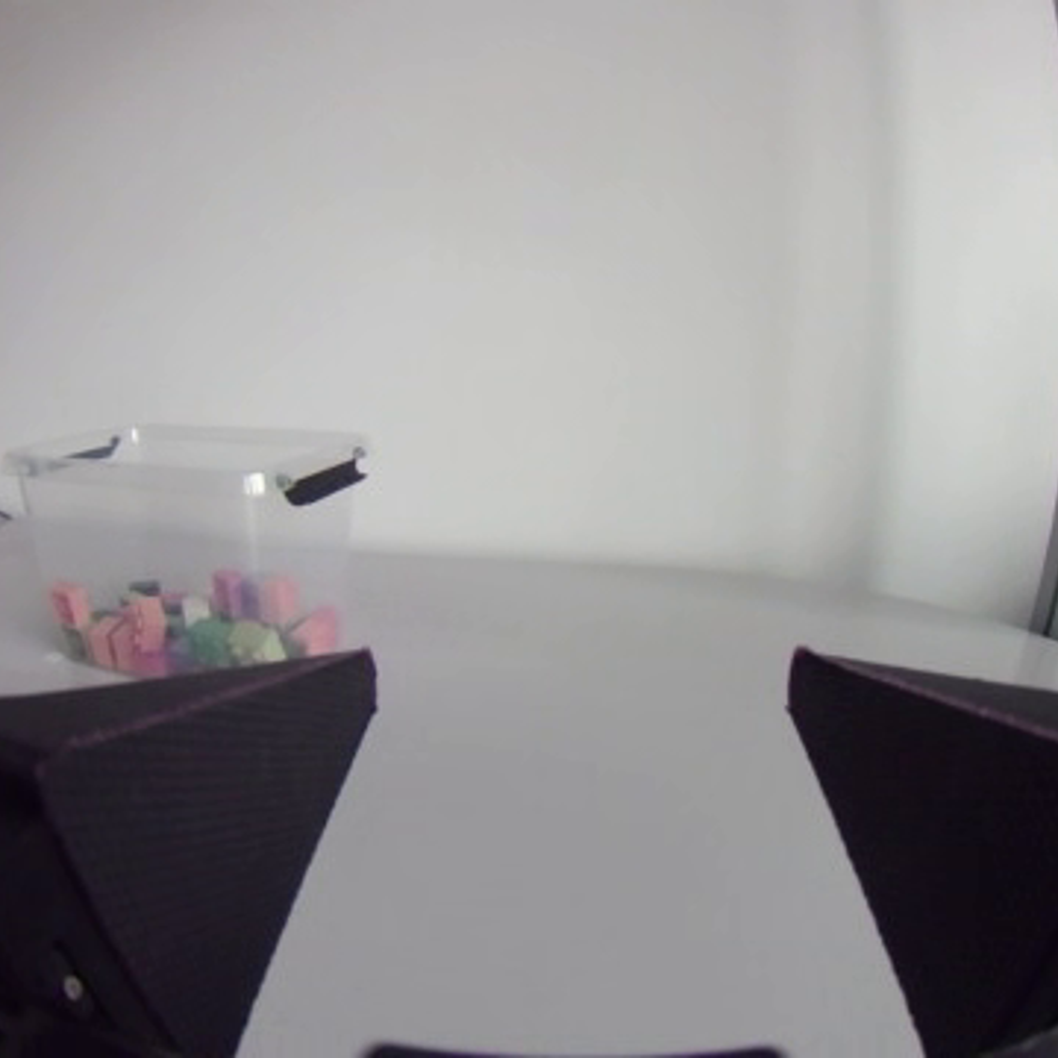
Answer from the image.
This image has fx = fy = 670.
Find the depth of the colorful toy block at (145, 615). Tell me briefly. The depth is 40.4 cm.
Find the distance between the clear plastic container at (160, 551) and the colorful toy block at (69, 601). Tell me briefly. It's about 14.1 cm.
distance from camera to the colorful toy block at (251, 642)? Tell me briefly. About 39.8 cm.
